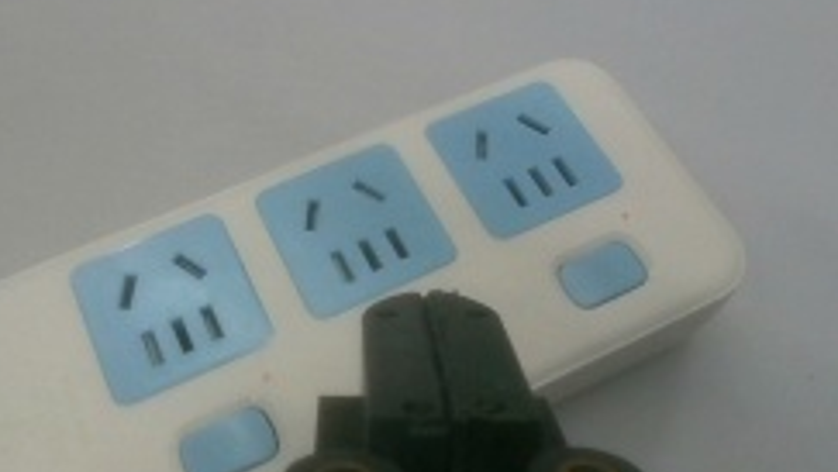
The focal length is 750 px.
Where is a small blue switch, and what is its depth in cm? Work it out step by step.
Pixel: (229, 446)
Endpoints: (183, 468), (270, 425)
Size in the image = sqrt((270 - 183)^2 + (468 - 425)^2) = 97 px
True size: about 1.8 cm
Distance from the camera = focal length * true size / size in the image = 750 * 1.8 / 97 = 13.9 cm
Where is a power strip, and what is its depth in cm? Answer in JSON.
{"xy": [132, 370], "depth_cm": 14.8}
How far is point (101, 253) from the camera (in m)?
0.160
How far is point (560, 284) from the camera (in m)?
0.156
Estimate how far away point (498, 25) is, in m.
0.224
